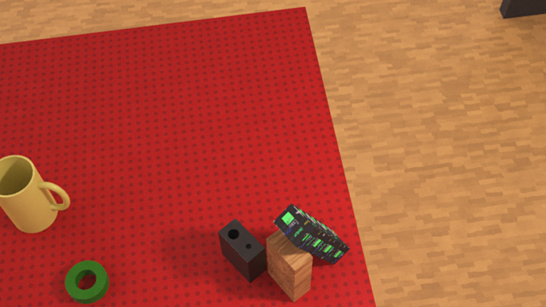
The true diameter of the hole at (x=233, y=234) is 1.6 cm.
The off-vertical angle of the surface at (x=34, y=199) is 0 deg.
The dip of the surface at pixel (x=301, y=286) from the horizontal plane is 90 deg.
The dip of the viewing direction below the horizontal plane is 57 deg.
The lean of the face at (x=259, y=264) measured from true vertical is 0 deg.
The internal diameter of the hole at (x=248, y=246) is 0.8 cm.
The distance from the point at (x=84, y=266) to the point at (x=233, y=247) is 23.3 cm.
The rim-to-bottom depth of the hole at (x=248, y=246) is 0.6 cm.
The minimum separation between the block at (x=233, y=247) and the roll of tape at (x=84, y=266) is 17.4 cm.
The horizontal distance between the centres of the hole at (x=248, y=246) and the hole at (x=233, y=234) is 2.9 cm.
